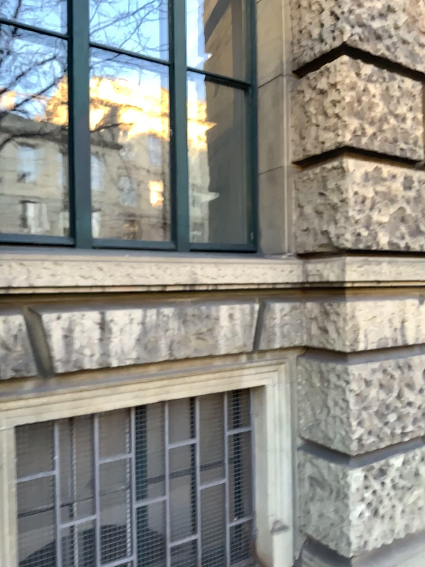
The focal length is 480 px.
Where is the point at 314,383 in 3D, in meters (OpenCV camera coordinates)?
(0.54, 0.56, 2.52)

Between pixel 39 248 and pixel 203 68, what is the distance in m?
2.42

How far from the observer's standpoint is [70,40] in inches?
89.6

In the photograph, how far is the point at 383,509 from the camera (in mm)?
2471

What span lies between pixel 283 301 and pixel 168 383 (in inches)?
28.6

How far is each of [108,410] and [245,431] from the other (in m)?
0.89

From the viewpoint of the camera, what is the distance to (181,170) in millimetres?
2531

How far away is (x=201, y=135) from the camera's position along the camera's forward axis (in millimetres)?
3688

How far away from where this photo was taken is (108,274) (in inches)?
77.4

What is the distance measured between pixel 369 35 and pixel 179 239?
1456 millimetres

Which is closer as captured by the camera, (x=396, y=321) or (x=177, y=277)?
(x=177, y=277)

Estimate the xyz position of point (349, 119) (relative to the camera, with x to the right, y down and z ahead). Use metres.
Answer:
(0.70, -0.80, 2.41)

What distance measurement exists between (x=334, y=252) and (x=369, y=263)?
0.19m

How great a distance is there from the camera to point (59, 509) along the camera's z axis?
6.90 ft

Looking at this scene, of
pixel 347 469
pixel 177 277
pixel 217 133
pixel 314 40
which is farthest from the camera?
pixel 217 133

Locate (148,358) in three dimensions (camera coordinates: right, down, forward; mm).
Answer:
(-281, 361, 2107)

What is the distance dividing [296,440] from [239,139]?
2.14 m

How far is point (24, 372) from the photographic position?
1.86 m

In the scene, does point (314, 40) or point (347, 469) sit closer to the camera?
point (347, 469)

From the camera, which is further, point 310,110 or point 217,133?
point 217,133

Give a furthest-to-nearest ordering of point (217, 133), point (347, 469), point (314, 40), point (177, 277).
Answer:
point (217, 133), point (314, 40), point (347, 469), point (177, 277)

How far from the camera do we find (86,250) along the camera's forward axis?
206cm

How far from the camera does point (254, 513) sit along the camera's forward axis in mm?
2650
